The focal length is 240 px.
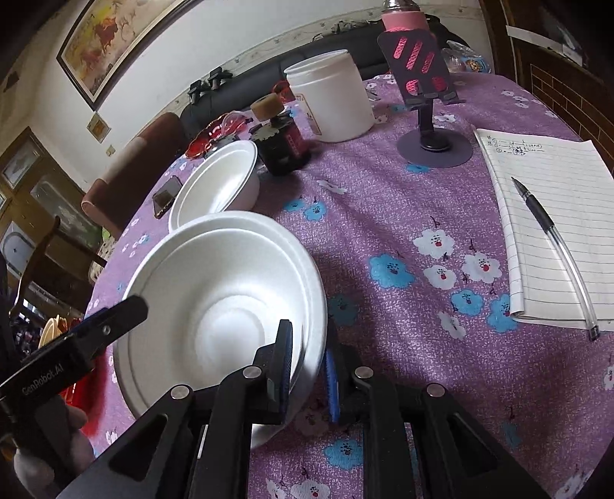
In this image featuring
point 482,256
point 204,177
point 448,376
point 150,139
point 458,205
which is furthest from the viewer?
point 150,139

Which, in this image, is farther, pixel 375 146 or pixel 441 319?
pixel 375 146

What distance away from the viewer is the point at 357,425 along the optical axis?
4.10 inches

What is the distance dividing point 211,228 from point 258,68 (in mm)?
1422

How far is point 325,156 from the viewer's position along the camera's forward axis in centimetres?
24.7

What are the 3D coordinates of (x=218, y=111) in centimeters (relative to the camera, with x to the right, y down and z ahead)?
(-52.0, -94.1, 115.4)

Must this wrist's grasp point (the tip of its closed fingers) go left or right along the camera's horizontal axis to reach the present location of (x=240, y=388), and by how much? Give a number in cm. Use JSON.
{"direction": "left", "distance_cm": 2.2}

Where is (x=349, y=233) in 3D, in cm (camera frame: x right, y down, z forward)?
(3.2, -2.1, 16.0)

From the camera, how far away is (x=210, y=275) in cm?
16.7

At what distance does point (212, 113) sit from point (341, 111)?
136.2cm

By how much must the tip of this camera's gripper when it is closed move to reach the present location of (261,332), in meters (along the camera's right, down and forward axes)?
(-0.030, 0.010, 0.025)

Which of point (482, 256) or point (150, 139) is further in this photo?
point (150, 139)

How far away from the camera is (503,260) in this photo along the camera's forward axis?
0.11 m

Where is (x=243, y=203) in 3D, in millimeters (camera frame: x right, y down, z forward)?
(-56, -57, 210)

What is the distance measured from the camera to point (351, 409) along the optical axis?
0.206ft

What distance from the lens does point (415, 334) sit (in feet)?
0.35

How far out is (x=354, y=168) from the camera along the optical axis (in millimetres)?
213

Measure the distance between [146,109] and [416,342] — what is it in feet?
7.44

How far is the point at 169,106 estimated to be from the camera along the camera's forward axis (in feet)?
4.36

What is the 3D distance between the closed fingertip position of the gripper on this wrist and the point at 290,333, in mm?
30

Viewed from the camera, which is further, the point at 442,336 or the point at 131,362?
the point at 131,362

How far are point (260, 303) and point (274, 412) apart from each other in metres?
0.10

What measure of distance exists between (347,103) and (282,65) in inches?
46.06

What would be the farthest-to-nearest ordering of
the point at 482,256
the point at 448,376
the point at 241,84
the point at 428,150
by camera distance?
the point at 241,84
the point at 428,150
the point at 482,256
the point at 448,376

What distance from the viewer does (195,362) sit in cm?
15.4

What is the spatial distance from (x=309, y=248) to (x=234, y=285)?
6.3cm

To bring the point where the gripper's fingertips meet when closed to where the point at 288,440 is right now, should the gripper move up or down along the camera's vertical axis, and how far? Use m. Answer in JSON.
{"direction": "down", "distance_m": 0.067}
